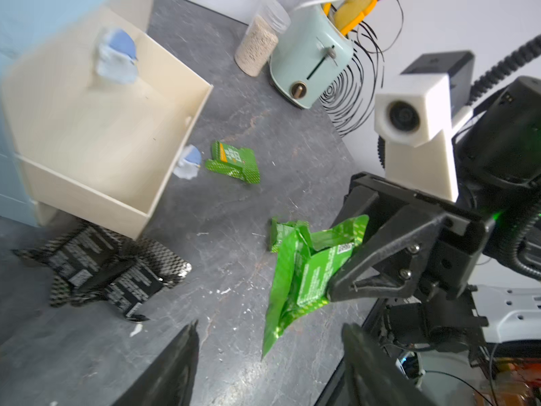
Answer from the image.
Measure the straight-line distance from the point at (424, 211) to the point at (386, 225). Measure in inches. Round it.
about 1in
What depth would a depth sensor at the camera report for the point at (424, 211)? Measure in inches. Round it.
about 6in
Could you check which is nearer to the camera, the point at (528, 218) or the point at (386, 225)?
the point at (386, 225)
Of the point at (301, 36) and the point at (301, 387), which lies nearer to the camera?
the point at (301, 387)
Give the depth of the point at (130, 148) relative to the camera. Measure in inches. Round it.
about 9in
